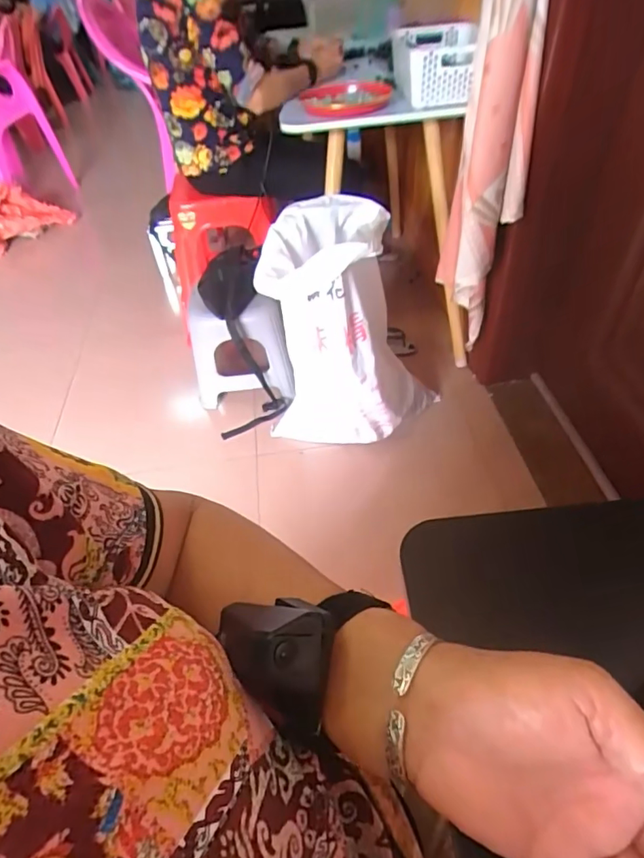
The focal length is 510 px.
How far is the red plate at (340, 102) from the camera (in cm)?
121.4
